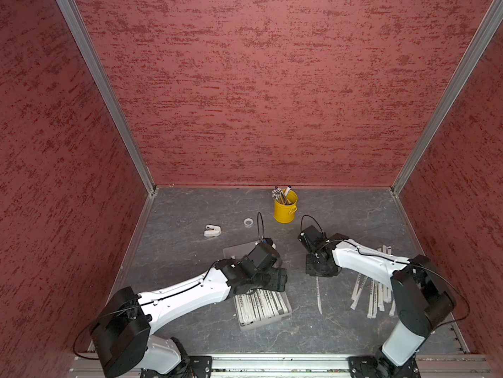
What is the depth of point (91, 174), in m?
0.837
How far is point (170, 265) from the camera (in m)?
0.975
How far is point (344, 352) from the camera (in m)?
0.792
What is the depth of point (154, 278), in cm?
93.1
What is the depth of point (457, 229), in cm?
88.7
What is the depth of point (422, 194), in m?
1.091
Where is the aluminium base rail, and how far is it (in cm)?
(261, 373), 75.9 cm
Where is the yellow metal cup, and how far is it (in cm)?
(283, 213), 106.0 cm
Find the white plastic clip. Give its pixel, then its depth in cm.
(211, 230), 105.4 cm
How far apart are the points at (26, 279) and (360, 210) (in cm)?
115.2
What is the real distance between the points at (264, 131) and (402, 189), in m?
0.731
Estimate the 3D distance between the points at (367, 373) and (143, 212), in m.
1.080
